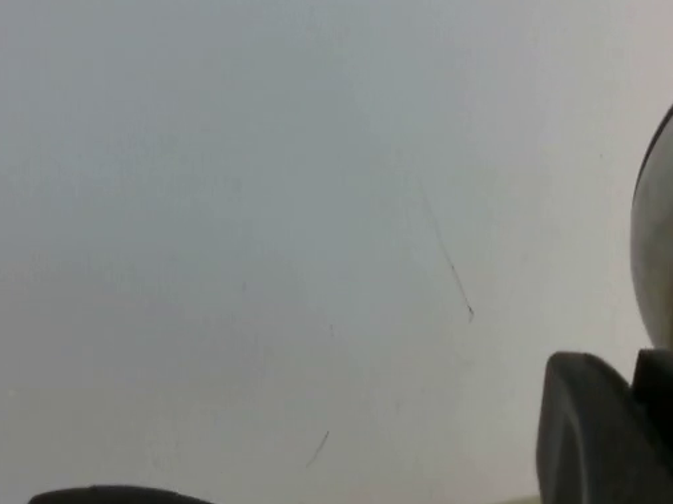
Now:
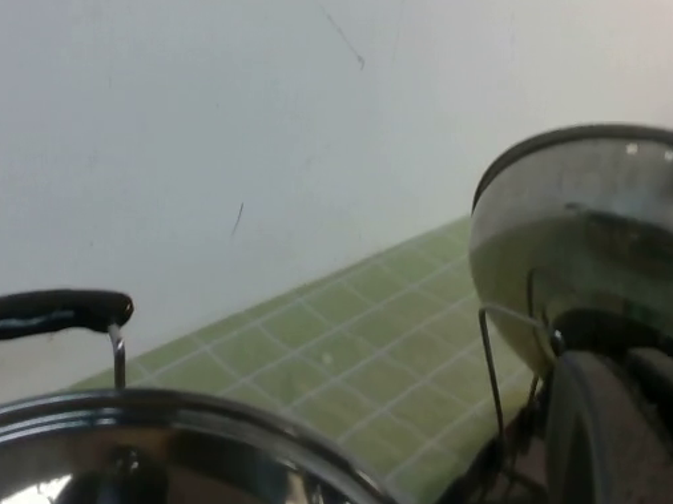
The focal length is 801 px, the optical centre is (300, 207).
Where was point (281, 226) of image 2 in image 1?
[357, 468]
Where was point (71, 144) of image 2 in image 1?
[188, 341]
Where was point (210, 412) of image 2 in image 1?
out of view
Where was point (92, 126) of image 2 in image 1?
[211, 328]
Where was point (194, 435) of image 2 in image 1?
out of view
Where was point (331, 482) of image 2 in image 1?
out of view
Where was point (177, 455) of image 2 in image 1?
out of view
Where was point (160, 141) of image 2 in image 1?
[267, 355]
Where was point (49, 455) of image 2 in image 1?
out of view
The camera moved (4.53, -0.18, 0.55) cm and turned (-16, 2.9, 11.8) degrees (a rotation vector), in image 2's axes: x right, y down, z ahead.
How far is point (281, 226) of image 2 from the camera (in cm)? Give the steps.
Same point in image 1: (357, 468)
Lens distortion: small
With the camera's turn undone = (357, 468) rotated by (16, -2.9, -11.8) degrees = (342, 225)
Disparity in x = 342 − 281 = 61 px
Pixels from centre = 342 − 300 = 42 px
Depth = (focal length × move right − pixels from centre × move ahead) / disparity = (801 × 4.53 − 42 × 0.55) / 61 = (3628.53 − 23.1) / 61 = 3605.43 / 61 = 59.1 cm
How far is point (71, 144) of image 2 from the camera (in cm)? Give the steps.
Same point in image 1: (188, 341)
Lens distortion: small
With the camera's turn undone = (188, 341) rotated by (16, -2.9, -11.8) degrees = (155, 142)
Disparity in x = 155 − 71 = 84 px
Pixels from centre = 155 − 300 = -145 px
Depth = (focal length × move right − pixels from centre × move ahead) / disparity = (801 × 4.53 − (-145) × 0.55) / 84 = (3628.53 − (-79.75)) / 84 = 3708.28 / 84 = 44.1 cm
